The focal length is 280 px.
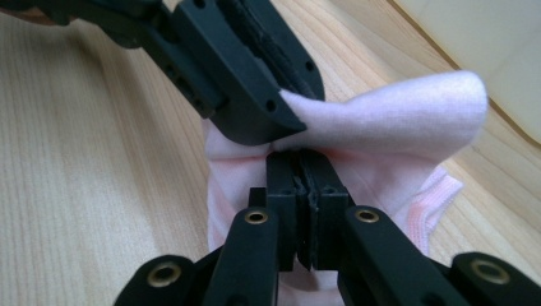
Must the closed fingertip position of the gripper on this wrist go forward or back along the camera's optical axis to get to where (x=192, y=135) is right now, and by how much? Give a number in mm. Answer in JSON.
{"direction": "forward", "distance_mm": 20}

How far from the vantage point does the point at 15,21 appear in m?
0.165

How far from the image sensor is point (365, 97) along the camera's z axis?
6.6 centimetres

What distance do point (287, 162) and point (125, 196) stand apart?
7.7cm

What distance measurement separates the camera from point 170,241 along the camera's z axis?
0.109 m

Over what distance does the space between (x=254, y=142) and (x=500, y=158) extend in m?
0.130

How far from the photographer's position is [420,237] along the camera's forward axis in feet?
0.371

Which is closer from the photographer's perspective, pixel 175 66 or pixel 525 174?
pixel 175 66

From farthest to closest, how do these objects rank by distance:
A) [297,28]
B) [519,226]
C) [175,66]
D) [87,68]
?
[297,28], [87,68], [519,226], [175,66]

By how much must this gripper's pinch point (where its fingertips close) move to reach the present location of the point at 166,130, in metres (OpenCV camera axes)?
(-0.058, -0.017, 0.021)

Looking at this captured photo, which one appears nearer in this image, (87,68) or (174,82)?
(174,82)

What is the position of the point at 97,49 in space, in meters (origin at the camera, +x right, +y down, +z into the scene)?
(-0.098, -0.059, 0.157)

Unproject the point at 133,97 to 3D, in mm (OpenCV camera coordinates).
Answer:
(-70, -28, 142)

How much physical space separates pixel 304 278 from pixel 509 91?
0.138m

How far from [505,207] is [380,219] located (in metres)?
0.104

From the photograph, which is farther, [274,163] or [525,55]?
[525,55]

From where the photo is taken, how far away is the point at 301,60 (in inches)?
2.87

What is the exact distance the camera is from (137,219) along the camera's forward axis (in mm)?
112

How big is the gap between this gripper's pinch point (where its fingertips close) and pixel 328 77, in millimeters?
69

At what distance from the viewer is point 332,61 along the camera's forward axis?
161 mm

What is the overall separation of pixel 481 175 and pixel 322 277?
0.315 feet

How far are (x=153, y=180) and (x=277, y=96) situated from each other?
0.078 metres

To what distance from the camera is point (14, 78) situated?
14.4 centimetres

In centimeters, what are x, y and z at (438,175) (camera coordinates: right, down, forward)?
(7.7, 1.0, 12.7)

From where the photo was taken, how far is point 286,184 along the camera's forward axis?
0.068 m

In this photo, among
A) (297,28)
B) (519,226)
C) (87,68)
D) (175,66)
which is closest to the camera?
(175,66)

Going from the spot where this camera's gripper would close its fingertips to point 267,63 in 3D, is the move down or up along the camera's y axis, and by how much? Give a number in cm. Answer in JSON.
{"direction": "up", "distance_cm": 3.0}
